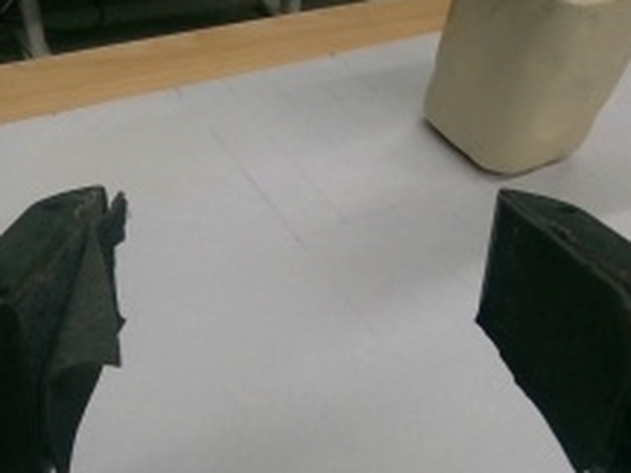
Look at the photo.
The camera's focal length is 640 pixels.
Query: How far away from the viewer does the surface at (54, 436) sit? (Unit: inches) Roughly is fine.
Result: Around 3 inches.
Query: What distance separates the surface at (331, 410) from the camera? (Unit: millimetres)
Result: Around 255 millimetres.
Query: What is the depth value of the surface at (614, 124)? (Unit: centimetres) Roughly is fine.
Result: Around 45 centimetres.
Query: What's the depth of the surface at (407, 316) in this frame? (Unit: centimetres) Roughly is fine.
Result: Around 30 centimetres.
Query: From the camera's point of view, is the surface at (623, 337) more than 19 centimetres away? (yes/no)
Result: No.
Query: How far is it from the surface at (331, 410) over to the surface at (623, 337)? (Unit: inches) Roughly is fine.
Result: Around 7 inches.
